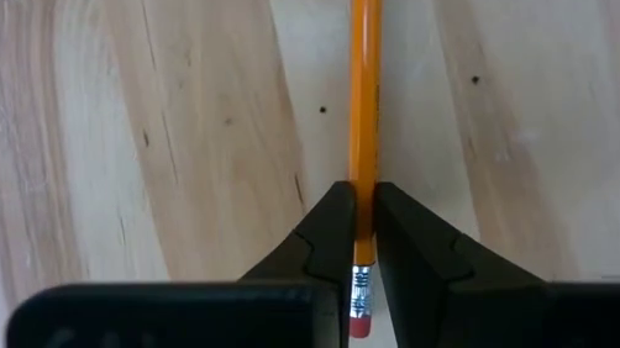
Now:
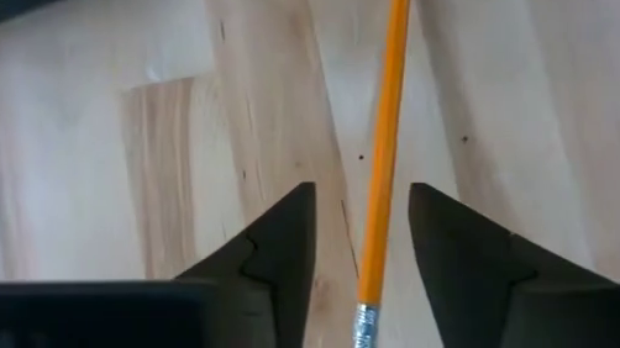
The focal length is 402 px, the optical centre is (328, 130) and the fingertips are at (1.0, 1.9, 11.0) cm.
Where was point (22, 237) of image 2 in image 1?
out of view
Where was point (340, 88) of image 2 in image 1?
[290, 5]
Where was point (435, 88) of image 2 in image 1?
out of view
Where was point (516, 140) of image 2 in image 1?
[547, 80]
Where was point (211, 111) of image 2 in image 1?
[89, 44]
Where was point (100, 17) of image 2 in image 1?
out of view
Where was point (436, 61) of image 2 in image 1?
out of view
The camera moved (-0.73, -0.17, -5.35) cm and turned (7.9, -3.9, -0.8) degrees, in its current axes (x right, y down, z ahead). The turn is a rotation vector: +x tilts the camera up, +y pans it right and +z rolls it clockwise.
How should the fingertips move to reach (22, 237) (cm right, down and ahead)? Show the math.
In image 1: out of view, so can't triangulate
Depth by eye: about 16.1 cm
Right of the camera: about -12.4 cm
Down from the camera: about 4.4 cm
From the fingertips = (right, down, depth) - fingertips = (-12.4, 4.4, 16.1) - (1.0, 1.9, 11.0) = (-13.4, 2.5, 5.1) cm
Between the fingers? no
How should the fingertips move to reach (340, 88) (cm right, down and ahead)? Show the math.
In image 1: (290, 5)
Lens distortion: small
Without the rotation = (290, 5) rotated by (-7.9, 3.9, 0.8) degrees = (320, 64)
Shift in y = 64 - 88 = -24 px
Pixels from centre = 64 - 130 = -66 px
Depth = (focal length * move down - pixels from centre * move ahead) / shift = (402 * (-0.17) - (-66) * (-5.35)) / (-24) = (-68.34 - 353.1) / (-24) = -421.44 / (-24) = 17.6 cm
Right of the camera = (x - centre x) * depth / focal length = (340 - 328) * 17.6 / 402 = 0.5 cm
Down from the camera = (y - centre y) * depth / focal length = (88 - 130) * 17.6 / 402 = -1.8 cm
From the fingertips = (right, down, depth) - fingertips = (0.5, -1.8, 17.6) - (1.0, 1.9, 11.0) = (-0.5, -3.7, 6.6) cm
Between the fingers? no
